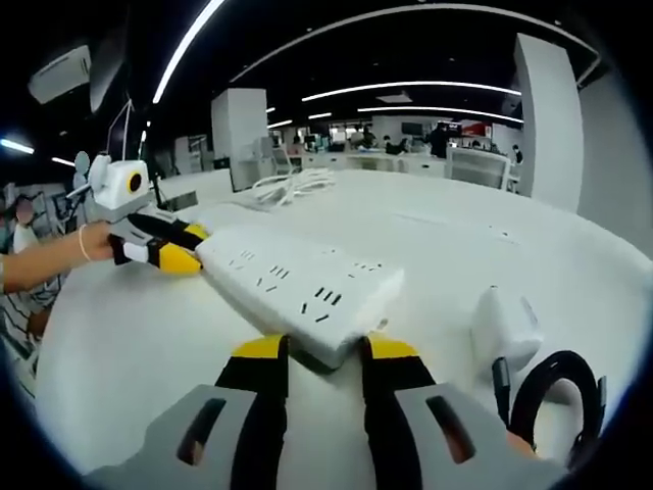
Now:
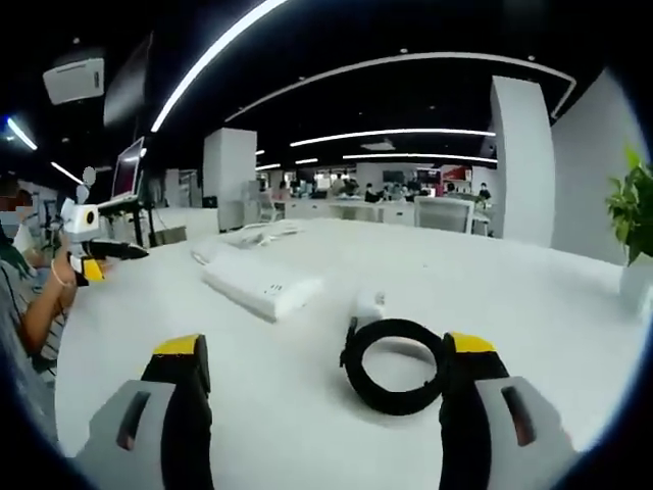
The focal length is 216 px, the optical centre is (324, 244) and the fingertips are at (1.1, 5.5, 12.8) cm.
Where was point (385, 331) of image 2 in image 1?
[555, 376]
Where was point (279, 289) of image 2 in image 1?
[337, 299]
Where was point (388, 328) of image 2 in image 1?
[559, 371]
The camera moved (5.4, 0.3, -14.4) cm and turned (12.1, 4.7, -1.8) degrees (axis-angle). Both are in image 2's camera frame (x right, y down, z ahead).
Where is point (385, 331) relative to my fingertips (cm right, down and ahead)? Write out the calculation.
Match in image 1: (555, 376)
Lens distortion: too large to triangulate
Depth ≈ 18.0 cm
Right of the camera ≈ 5.5 cm
Down from the camera ≈ 7.9 cm
From the fingertips = (right, down, depth) - fingertips = (5.5, 7.9, 18.0) - (1.1, 5.5, 12.8) = (4.4, 2.4, 5.2) cm
Would the fingertips close on that exact spot? no
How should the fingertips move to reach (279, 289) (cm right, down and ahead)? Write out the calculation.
Match in image 1: (337, 299)
Lens distortion: small
Without the rotation = (337, 299) rotated by (-12.1, -4.7, 1.8) degrees = (317, 351)
Shift in y = 351 - 289 = 62 px
Pixels from centre = 351 - 244 = 107 px
Depth = (focal length · move down - pixels from centre · move ahead) / shift = (216 · 0.3 - 107 · (-14.4)) / 62 = (64.8 - (-1540.8)) / 62 = 1605.6 / 62 = 25.9 cm
Right of the camera ≈ -5.7 cm
Down from the camera ≈ 5.6 cm
From the fingertips = (right, down, depth) - fingertips = (-5.7, 5.6, 25.9) - (1.1, 5.5, 12.8) = (-6.8, 0.1, 13.1) cm
Would the fingertips close on that exact spot? no
